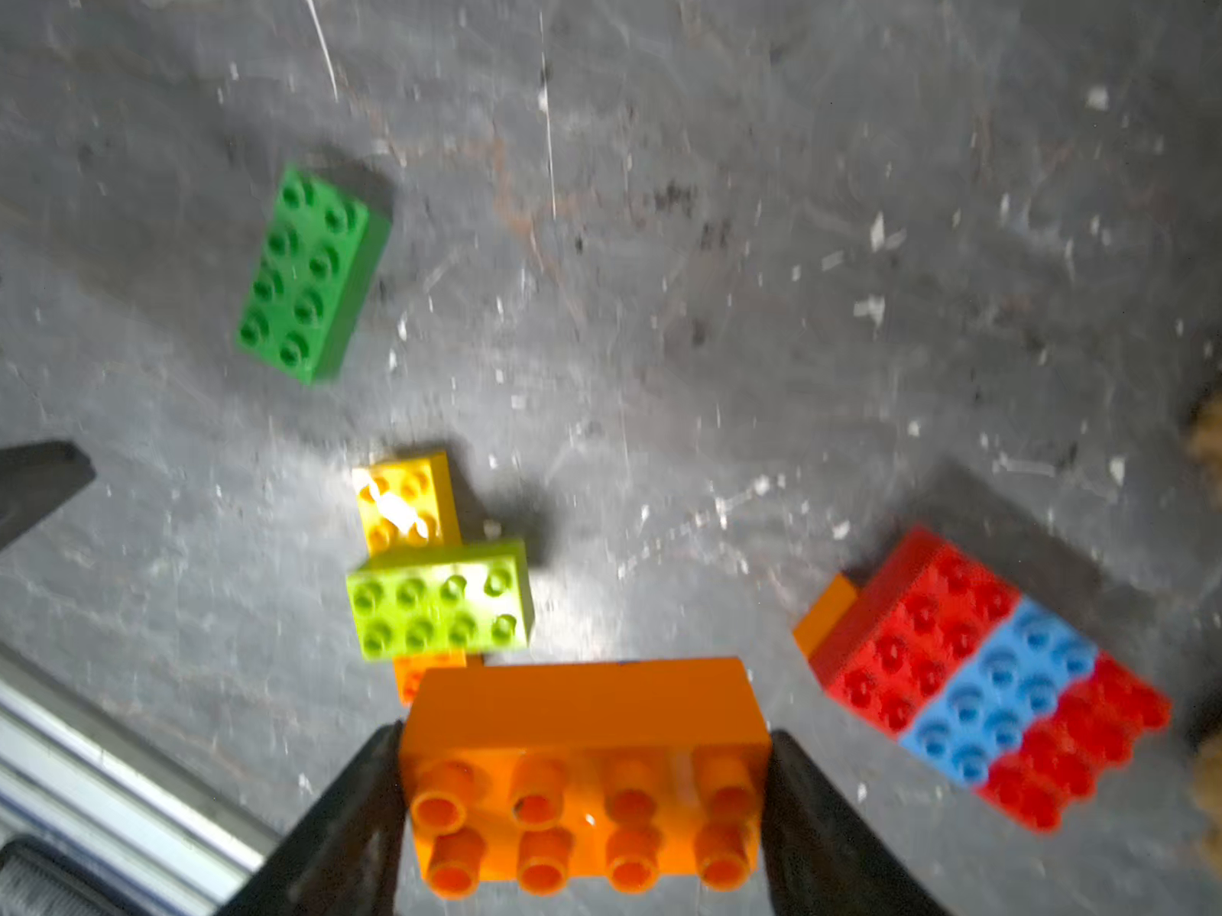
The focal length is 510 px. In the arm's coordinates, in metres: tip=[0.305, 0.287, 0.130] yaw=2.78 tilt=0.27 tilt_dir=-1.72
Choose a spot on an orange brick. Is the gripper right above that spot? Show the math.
Orange brick: pixel (597, 768)
Spot straight below the gripper: (593, 752)
Gap right in the picture ≈ 0.001 m
Gap up in the picture ≈ 0.006 m, after correcting for the viewing angle (in raw pixels, the point is below the landing spot)
Picture right, in the arm's axes = (cos(yaw), sin(yaw)) = (cos(2.78), sin(2.78)) = (-0.935, 0.354)
Picture up, in the arm's axes = (-sin(yaw), cos(yaw)) = (-0.354, -0.935)
Move = gap right × picture right + gap up × picture up = 0.001 × (-0.935, 0.354) + 0.006 × (-0.354, -0.935) = (-0.003, -0.005) m
Target = tip + move = (0.305, 0.287) + (-0.003, -0.005) = (0.302, 0.282) m
Distance to move = √((-0.003)² + (-0.005)²) = 0.006 m
Lined up (within 0.02 m)? 0.006 < 0.02, so yes
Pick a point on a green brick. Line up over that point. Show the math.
Green brick: pixel (327, 234)
Spot straight below the gripper: (593, 752)
Gap right in the picture ≈ -0.101 m
Gap up in the picture ≈ 0.105 m
Picture right, in the arm's axes = (cos(yaw), sin(yaw)) = (cos(2.78), sin(2.78)) = (-0.935, 0.354)
Picture up, in the arm's axes = (-sin(yaw), cos(yaw)) = (-0.354, -0.935)
Move = gap right × picture right + gap up × picture up = -0.101 × (-0.935, 0.354) + 0.105 × (-0.354, -0.935) = (0.057, -0.134) m
Target = tip + move = (0.305, 0.287) + (0.057, -0.134) = (0.362, 0.153) m
Distance to move = √(0.057² + (-0.134)²) = 0.146 m
Lined up to begin with (within 0.02 m)? 0.146 ≥ 0.02, so no
